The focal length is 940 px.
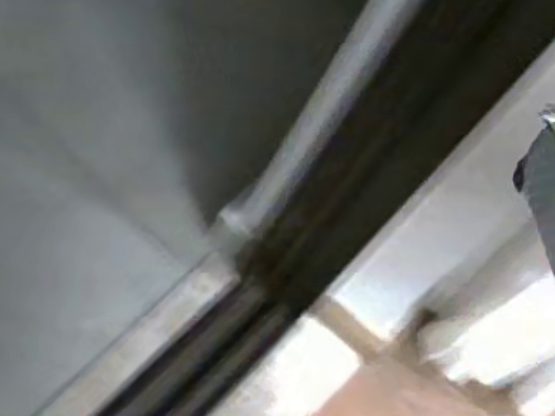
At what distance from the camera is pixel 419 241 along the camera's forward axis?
3.568 feet

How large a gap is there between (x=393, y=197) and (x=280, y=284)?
0.280 metres

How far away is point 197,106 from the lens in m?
1.406

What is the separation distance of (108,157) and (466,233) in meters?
0.528

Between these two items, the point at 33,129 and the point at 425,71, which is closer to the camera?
the point at 425,71

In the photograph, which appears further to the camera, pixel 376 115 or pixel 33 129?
pixel 33 129

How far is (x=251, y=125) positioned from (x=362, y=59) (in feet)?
1.648

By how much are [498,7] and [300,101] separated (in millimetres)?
697

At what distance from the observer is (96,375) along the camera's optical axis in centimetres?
117.9

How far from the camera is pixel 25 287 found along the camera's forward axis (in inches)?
46.90

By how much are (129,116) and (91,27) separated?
0.537 feet

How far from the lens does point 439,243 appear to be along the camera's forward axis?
107.5 centimetres

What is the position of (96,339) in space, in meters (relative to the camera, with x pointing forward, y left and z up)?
(1.199, 0.239, -0.173)

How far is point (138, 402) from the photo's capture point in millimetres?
1169

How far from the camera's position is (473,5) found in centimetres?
78.6

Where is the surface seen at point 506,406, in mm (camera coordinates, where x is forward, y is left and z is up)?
(1326, -295, -266)

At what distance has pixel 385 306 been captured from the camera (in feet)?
4.006

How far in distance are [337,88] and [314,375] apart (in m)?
0.434

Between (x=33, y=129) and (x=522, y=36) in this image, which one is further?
(x=33, y=129)

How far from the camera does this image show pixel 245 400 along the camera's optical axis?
1214 millimetres

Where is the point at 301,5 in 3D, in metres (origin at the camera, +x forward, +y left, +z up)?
(1.556, -0.032, 0.331)
